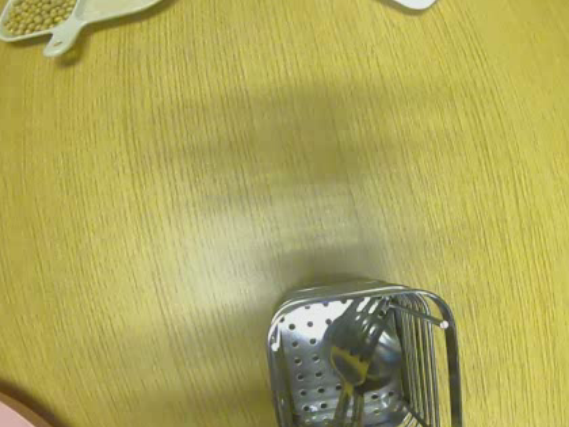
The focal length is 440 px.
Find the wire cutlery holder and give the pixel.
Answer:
(426,374)

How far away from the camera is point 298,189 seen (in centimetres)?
26.7

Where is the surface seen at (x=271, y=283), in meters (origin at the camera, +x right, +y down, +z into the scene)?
(-0.008, 0.047, 0.254)

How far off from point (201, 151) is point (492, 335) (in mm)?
229

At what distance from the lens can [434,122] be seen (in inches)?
10.84

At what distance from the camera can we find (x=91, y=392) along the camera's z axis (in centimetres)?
24.4

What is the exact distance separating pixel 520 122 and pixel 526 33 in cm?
10.4

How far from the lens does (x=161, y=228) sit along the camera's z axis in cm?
26.4

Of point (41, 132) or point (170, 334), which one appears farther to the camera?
point (41, 132)

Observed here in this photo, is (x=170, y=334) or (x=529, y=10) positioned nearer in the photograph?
(x=170, y=334)

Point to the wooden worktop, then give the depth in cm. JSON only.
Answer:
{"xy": [304, 144], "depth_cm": 27.3}

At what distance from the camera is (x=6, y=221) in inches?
10.67

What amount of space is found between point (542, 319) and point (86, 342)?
0.303 meters

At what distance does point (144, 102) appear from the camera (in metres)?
0.282

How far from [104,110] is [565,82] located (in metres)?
0.343

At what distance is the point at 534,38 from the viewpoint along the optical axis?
11.42 inches

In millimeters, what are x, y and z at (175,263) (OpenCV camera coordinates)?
(-67, 32, 259)

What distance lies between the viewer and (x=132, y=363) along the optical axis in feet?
0.816

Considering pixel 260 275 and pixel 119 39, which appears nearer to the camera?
pixel 260 275
